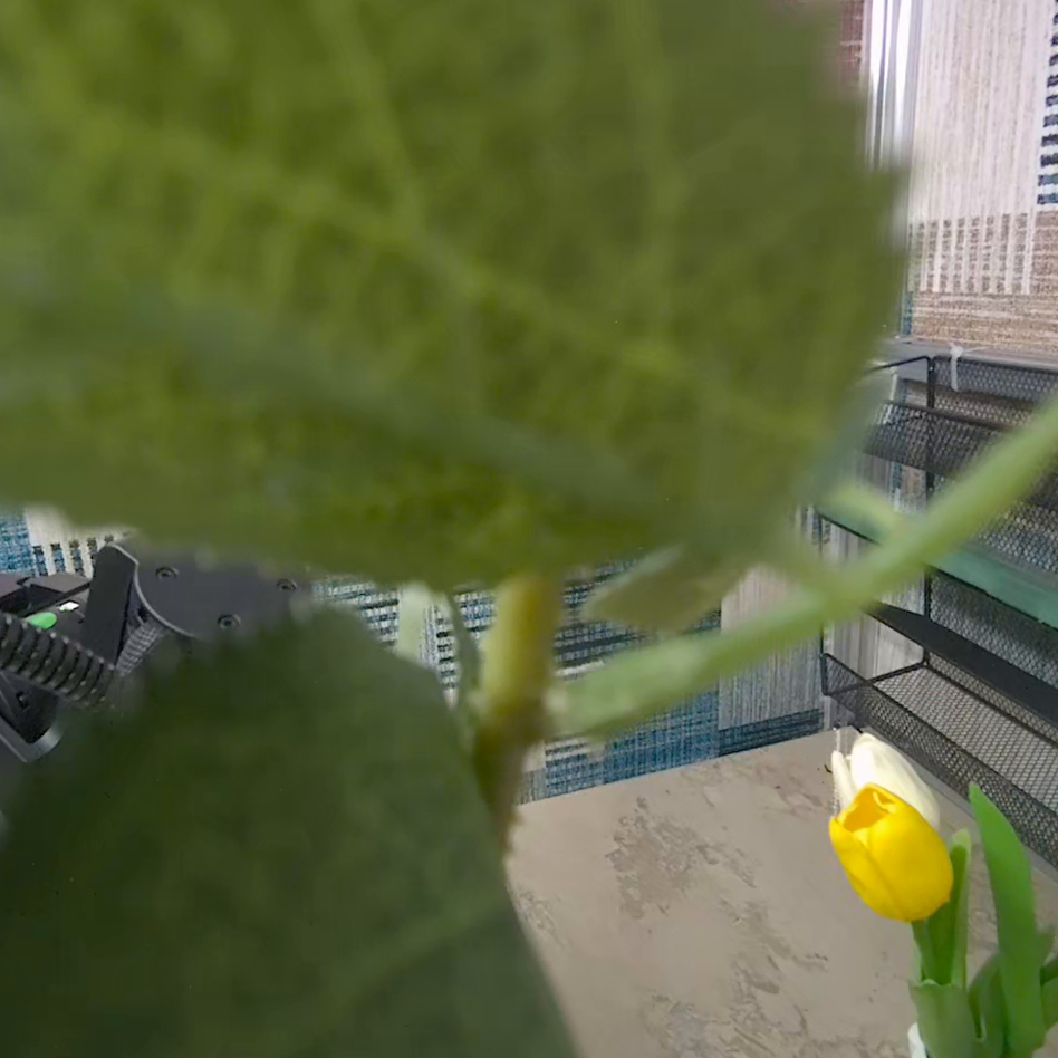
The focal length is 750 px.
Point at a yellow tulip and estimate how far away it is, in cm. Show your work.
Pixel: (894, 854)
Opposite edges: (857, 892), (926, 822)
Size in the image = sqrt((926 - 857)**2 + (892 - 822)**2) = 98 px
Real size ~ 3.3 cm
Depth = focal length * real size / size in the image = 750 * 3.3 / 98 = 25.3 cm
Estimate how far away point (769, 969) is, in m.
0.574
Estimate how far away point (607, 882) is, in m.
0.668
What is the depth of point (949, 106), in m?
0.679
